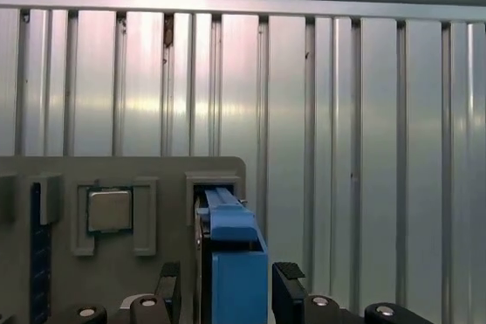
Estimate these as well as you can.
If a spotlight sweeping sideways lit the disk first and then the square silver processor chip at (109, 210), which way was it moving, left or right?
left
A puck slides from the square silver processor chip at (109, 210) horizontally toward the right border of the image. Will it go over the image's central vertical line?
yes
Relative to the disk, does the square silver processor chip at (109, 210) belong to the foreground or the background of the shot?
the background
